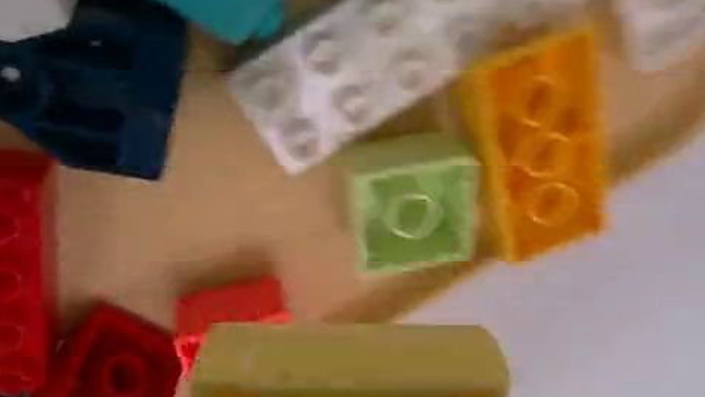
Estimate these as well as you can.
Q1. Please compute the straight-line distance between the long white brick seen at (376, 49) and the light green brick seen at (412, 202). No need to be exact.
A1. 41mm.

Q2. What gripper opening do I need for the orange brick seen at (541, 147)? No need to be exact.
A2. 35mm.

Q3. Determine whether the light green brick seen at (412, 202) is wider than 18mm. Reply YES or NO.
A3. YES.

